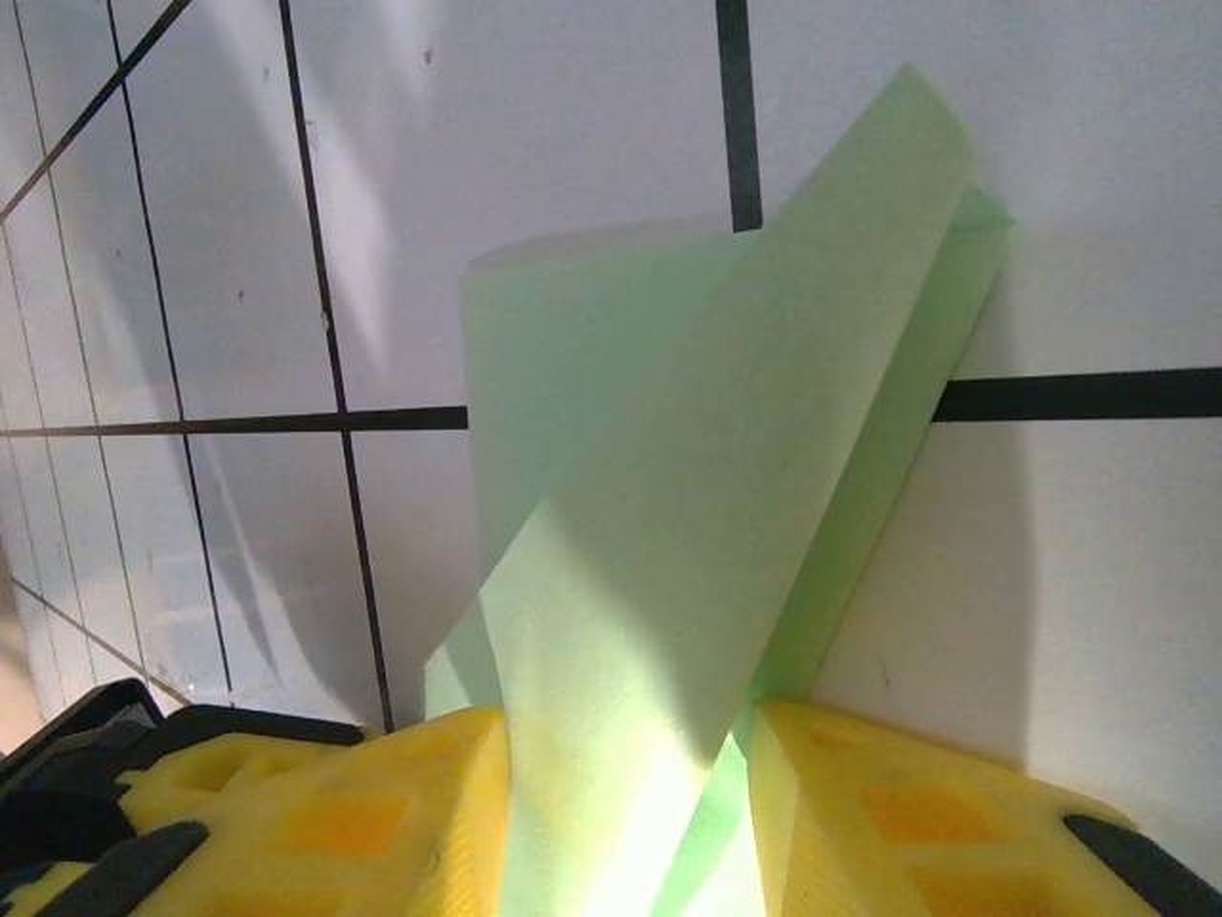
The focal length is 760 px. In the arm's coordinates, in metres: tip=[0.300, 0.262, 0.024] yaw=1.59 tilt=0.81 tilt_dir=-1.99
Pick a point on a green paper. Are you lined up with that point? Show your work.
Green paper: at (634, 597)
Where the gripper would land if lowered straight down: (643, 735)
Gap right in the image ≈ -0.001 m
Gap up in the image ≈ 0.018 m
Image right, in the arm's axes = (cos(yaw), sin(yaw)) = (cos(1.59), sin(1.59)) = (-0.019, 1.000)
Image up, in the arm's axes = (-sin(yaw), cos(yaw)) = (-1.000, -0.019)
Move = gap right × image right + gap up × image up = -0.001 × (-0.019, 1.000) + 0.018 × (-1.000, -0.019) = (-0.018, -0.001) m
New position = tip + move = (0.300, 0.262) + (-0.018, -0.001) = (0.282, 0.261) m
Distance to move = √((-0.018)² + (-0.001)²) = 0.018 m
Lined up (within 0.02 m)? 0.018 < 0.02, so yes
